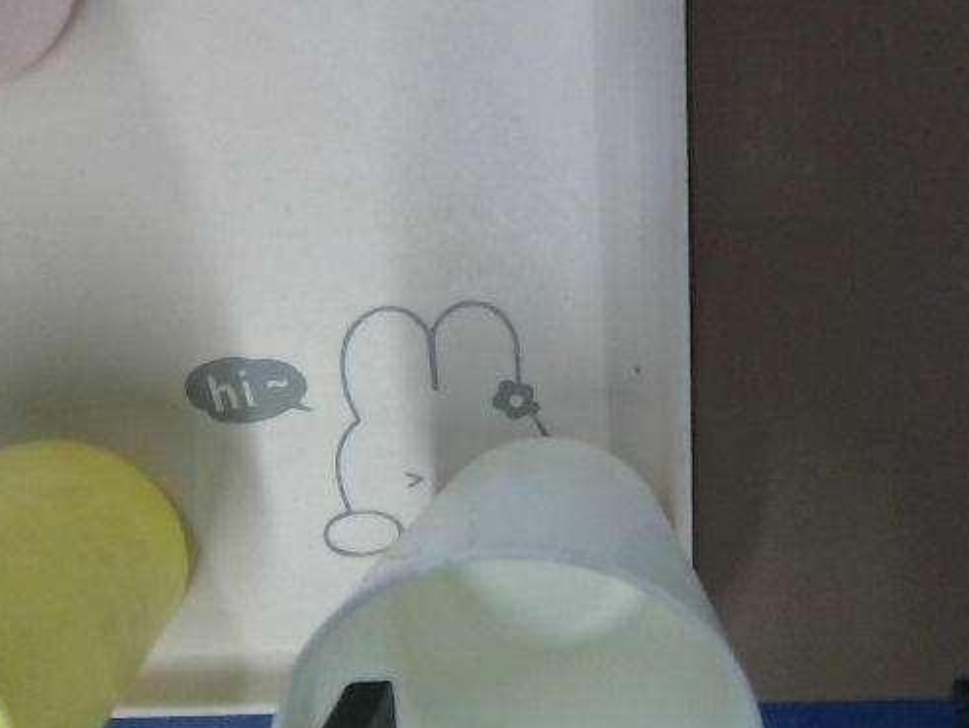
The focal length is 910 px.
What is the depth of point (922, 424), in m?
0.217
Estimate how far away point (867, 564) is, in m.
0.227
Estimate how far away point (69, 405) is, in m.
0.213
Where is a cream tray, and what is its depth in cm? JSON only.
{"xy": [528, 134], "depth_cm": 19.8}
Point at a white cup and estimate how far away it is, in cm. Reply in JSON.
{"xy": [540, 652], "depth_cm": 22.9}
